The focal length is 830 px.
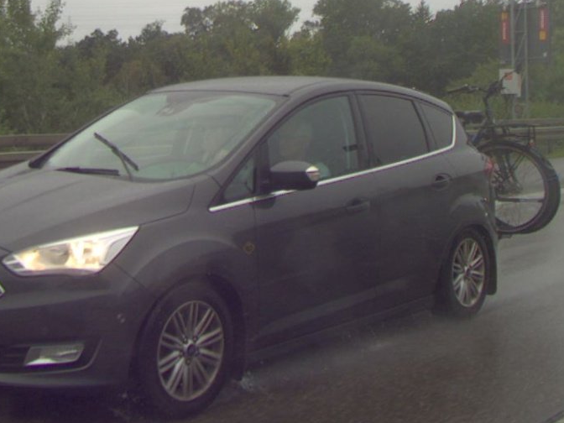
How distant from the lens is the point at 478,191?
5956 millimetres

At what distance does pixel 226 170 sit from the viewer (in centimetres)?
435

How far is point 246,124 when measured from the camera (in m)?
5.86

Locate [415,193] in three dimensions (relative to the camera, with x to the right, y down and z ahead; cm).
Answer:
(80, -12, 541)

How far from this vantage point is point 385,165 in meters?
5.19

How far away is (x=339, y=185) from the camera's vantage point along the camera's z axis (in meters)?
4.77

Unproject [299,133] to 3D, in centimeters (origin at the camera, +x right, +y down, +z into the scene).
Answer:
(9, -41, 457)

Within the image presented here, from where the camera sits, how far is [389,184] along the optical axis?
504cm

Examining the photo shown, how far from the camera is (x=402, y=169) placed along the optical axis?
17.1ft

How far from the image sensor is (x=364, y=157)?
5450 mm

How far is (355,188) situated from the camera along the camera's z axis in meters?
4.93
